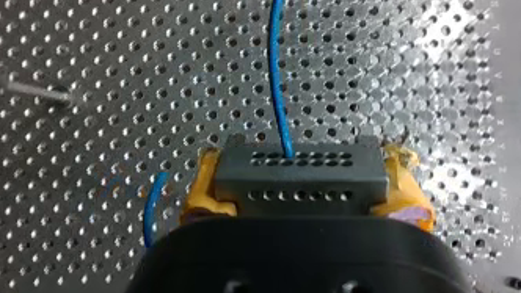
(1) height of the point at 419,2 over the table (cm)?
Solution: about 0.0 cm
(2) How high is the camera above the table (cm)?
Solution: about 39.7 cm
